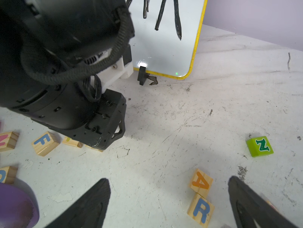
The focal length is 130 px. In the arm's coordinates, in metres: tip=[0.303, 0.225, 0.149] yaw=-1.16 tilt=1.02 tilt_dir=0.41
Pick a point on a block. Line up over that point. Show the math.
Block: at (201, 182)
Spot straight below the gripper: (167, 191)
Offset right in the picture ≈ 0.053 m
Offset up in the picture ≈ 0.011 m
Picture right, in the arm's axes = (cos(yaw), sin(yaw)) = (cos(-1.16), sin(-1.16)) = (0.399, -0.917)
Picture up, in the arm's axes = (-sin(yaw), cos(yaw)) = (0.917, 0.399)
Move = offset right · picture right + offset up · picture up = 0.053 · (0.399, -0.917) + 0.011 · (0.917, 0.399) = (0.031, -0.044) m
Goal = tip + move = (0.303, 0.225) + (0.031, -0.044) = (0.334, 0.181) m
Distance to move = √(0.031² + (-0.044)²) = 0.054 m
Lined up to begin with (within 0.02 m)? 0.054 ≥ 0.02, so no
